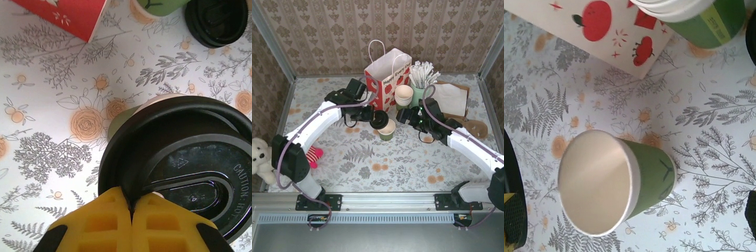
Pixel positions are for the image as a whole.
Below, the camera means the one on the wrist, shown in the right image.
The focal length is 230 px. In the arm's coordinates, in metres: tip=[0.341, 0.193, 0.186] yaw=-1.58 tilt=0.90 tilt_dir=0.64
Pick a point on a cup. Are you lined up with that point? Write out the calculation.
Cup: at (602, 183)
Going straight down, the gripper lands at: (738, 180)
Gap right in the image ≈ -0.110 m
Gap up in the image ≈ 0.001 m
Image right, in the arm's axes = (cos(yaw), sin(yaw)) = (cos(-1.58), sin(-1.58)) = (-0.009, -1.000)
Image up, in the arm's axes = (-sin(yaw), cos(yaw)) = (1.000, -0.009)
Move = gap right · image right + gap up · image up = -0.110 · (-0.009, -1.000) + 0.001 · (1.000, -0.009) = (0.002, 0.110) m
Target = tip + move = (0.341, 0.193) + (0.002, 0.110) = (0.343, 0.303) m
Length of the move = √(0.002² + 0.110²) = 0.110 m
Lined up (within 0.02 m)? 0.110 ≥ 0.02, so no
